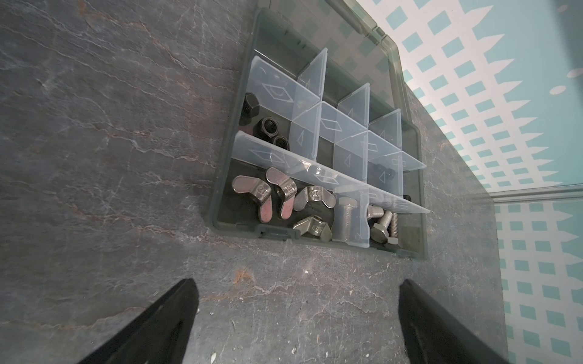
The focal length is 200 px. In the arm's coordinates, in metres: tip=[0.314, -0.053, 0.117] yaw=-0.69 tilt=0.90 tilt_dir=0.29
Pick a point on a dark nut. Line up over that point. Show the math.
Dark nut: pixel (266, 129)
Where the gripper would land: (222, 263)
Error right in the image ≈ 0.033 m
Error up in the image ≈ 0.125 m
Image right, in the arm's axes = (cos(yaw), sin(yaw)) = (cos(-0.69), sin(-0.69)) = (0.771, -0.637)
Image up, in the arm's axes = (-sin(yaw), cos(yaw)) = (0.637, 0.771)
Move = error right * image right + error up * image up = 0.033 * (0.771, -0.637) + 0.125 * (0.637, 0.771) = (0.105, 0.075) m
Goal = tip + move = (0.314, -0.053) + (0.105, 0.075) = (0.419, 0.022) m
Length of the move = sqrt(0.105^2 + 0.075^2) = 0.129 m
Lined up before the move (within 0.02 m)? 0.129 >= 0.02, so no
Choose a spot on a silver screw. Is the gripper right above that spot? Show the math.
Silver screw: pixel (379, 234)
Where the gripper would land: (222, 263)
Error right in the image ≈ 0.206 m
Error up in the image ≈ 0.019 m
Image right, in the arm's axes = (cos(yaw), sin(yaw)) = (cos(-0.69), sin(-0.69)) = (0.771, -0.637)
Image up, in the arm's axes = (-sin(yaw), cos(yaw)) = (0.637, 0.771)
Move = error right * image right + error up * image up = 0.206 * (0.771, -0.637) + 0.019 * (0.637, 0.771) = (0.171, -0.117) m
Goal = tip + move = (0.314, -0.053) + (0.171, -0.117) = (0.485, -0.170) m
Length of the move = sqrt(0.171^2 + (-0.117)^2) = 0.207 m
Lined up (within 0.02 m)? 0.207 >= 0.02, so no
